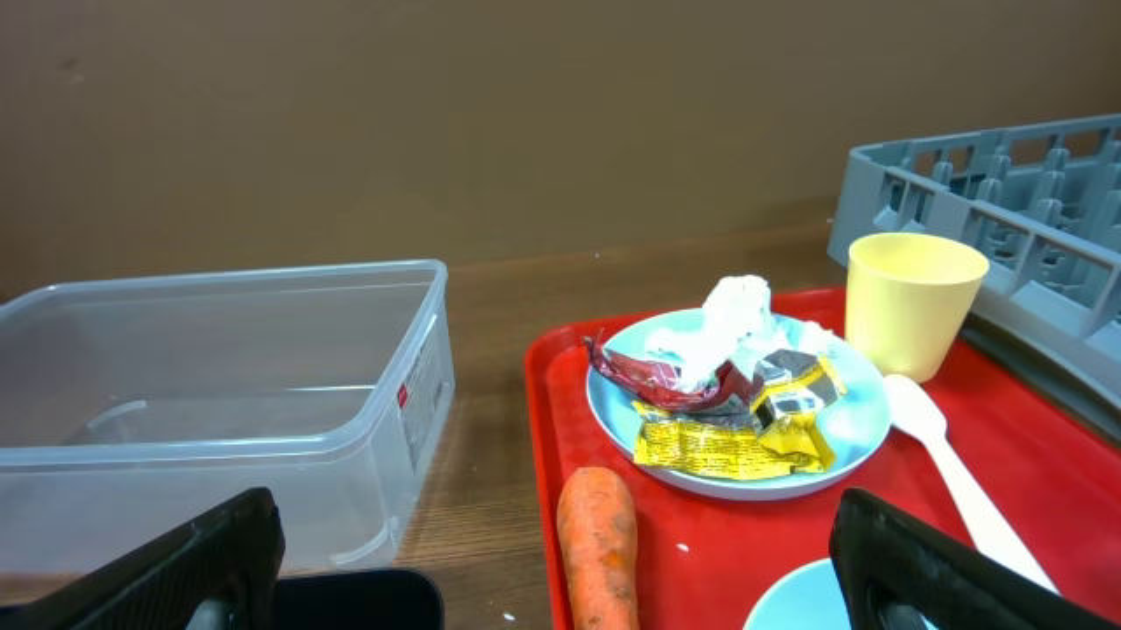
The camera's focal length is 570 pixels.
If you cut the photo in half but wanted to keep the yellow cup, which half would you throw away, left or right? -> Left
Cropping away the half of the image without the part of the pale-blue plate at column 853, row 420, which half would be kept, right or left? -> Right
To centre the yellow cup in the frame, would a left or right pan of the camera help? -> Right
With pixel columns counted from the left edge, is the centre column minus the pale-blue plate at column 853, row 420's column negative or positive? -> Negative
